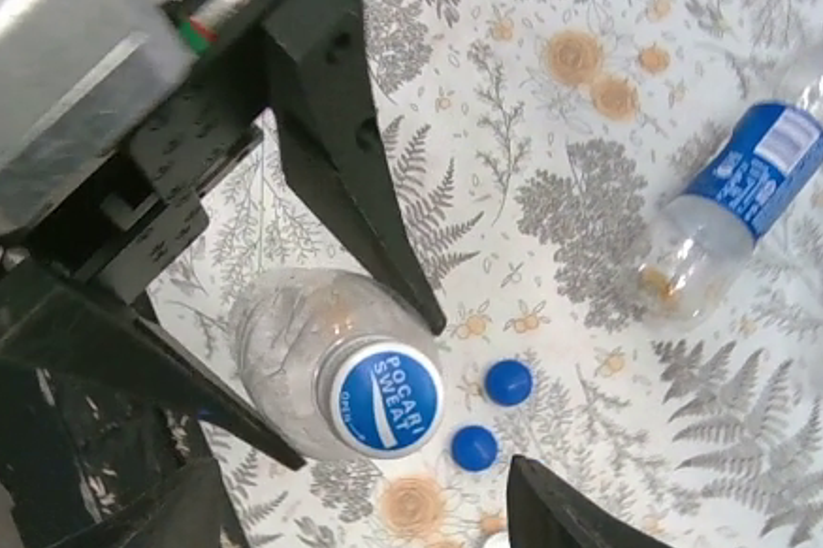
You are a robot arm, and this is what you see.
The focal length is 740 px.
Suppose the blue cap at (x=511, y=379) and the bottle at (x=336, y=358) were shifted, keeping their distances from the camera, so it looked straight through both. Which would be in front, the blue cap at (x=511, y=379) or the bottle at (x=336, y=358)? the bottle
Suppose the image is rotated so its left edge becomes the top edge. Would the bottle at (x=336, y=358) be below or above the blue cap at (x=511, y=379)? above
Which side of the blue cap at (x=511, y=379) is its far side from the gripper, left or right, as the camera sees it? right
